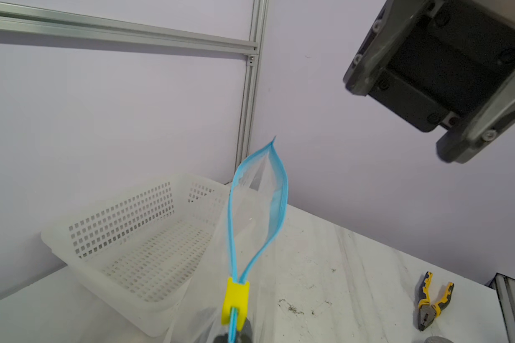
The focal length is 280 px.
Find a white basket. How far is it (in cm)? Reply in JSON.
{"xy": [133, 242], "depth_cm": 59.5}
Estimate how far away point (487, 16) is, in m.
0.159
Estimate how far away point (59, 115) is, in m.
0.466
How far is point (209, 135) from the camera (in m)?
0.799
